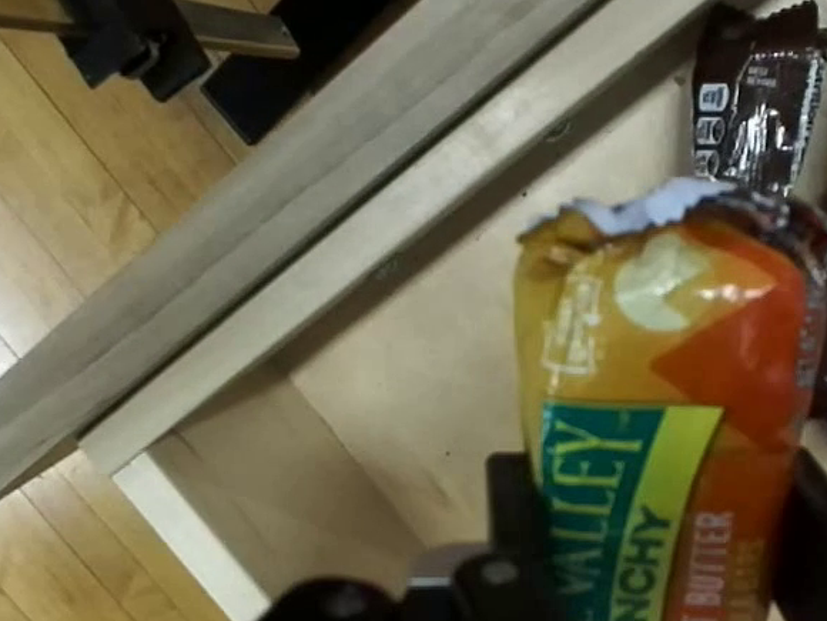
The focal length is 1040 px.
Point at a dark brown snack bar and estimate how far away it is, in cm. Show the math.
Pixel: (759, 69)
Edges: (695, 71), (817, 106)
Apparent size = √((817 - 695)² + (106 - 71)²) = 127 px
True size ≈ 3.3 cm
Distance = focal length · true size / apparent size = 1040 · 3.3 / 127 = 27.0 cm
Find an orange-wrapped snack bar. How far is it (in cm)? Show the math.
Pixel: (670, 286)
Edges: (525, 429), (791, 480)
Apparent size = √((791 - 525)² + (480 - 429)²) = 271 px
True size ≈ 3.8 cm
Distance = focal length · true size / apparent size = 1040 · 3.8 / 271 = 14.6 cm
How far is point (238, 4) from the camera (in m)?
1.009
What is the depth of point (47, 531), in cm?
123.9
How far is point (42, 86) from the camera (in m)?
1.074
